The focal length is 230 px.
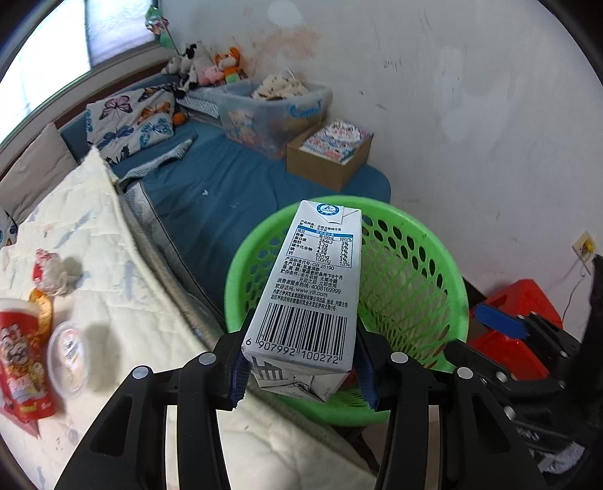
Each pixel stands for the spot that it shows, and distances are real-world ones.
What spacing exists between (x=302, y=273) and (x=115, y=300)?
0.194 meters

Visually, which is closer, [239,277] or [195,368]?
[195,368]

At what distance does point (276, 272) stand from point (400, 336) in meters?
0.316

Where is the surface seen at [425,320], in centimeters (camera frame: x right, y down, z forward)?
(17.1, 8.8, 27.7)

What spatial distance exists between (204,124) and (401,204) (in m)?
1.087

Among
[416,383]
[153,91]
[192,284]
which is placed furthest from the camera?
[153,91]

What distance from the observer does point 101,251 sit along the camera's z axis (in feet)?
0.653

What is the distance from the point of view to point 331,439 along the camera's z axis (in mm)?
132

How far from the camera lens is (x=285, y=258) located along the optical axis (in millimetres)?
110

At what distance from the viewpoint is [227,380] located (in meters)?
0.068

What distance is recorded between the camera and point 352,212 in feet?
0.462

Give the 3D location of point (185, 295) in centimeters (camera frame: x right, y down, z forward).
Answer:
(-10.7, 3.6, 19.5)

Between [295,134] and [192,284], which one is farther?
[295,134]

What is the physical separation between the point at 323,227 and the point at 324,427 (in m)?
0.154

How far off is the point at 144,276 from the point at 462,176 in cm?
83.8

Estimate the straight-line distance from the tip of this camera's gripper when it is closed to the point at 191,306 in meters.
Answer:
0.112

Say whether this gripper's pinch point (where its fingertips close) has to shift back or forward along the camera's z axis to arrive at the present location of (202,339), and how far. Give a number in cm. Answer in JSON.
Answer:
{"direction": "forward", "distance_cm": 3.2}

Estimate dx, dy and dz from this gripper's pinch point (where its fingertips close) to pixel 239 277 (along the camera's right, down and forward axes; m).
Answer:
(-0.062, -0.014, 0.097)

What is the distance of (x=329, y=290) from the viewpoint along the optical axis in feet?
0.313

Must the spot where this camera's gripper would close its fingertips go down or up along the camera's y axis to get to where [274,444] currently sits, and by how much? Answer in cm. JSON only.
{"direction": "down", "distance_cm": 9.2}

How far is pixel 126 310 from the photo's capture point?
164mm

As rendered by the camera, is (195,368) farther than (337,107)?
No

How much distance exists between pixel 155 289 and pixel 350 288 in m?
0.174

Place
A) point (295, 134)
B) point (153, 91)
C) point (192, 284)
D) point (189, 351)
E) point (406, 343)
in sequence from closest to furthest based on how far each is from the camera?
point (189, 351) → point (406, 343) → point (192, 284) → point (295, 134) → point (153, 91)

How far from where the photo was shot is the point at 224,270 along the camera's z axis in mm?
554

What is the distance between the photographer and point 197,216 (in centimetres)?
64.8

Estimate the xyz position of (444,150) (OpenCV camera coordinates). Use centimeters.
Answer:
(46.5, -34.3, 58.8)
